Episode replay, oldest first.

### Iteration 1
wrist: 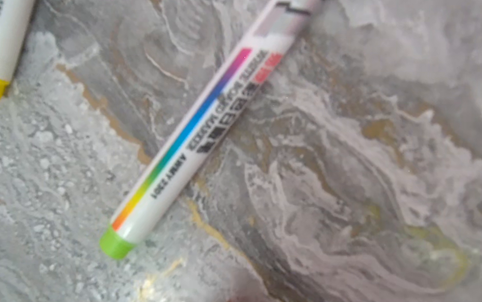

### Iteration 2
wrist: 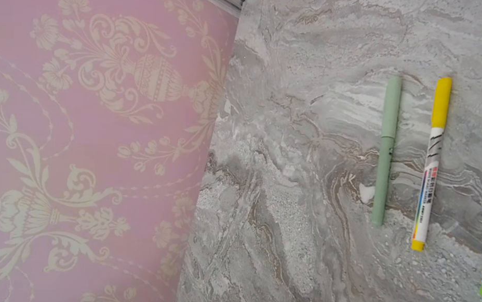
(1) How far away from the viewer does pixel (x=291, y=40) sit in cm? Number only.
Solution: 53.6
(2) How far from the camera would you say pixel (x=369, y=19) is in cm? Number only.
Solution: 41.3
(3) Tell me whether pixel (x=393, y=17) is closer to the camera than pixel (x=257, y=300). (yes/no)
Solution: yes
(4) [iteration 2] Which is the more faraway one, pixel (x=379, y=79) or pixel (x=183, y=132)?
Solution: pixel (x=183, y=132)
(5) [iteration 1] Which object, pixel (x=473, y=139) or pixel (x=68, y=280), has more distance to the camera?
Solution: pixel (x=68, y=280)
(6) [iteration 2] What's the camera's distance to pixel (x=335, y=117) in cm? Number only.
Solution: 41.8
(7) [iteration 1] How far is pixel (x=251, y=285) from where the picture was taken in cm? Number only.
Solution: 9.7
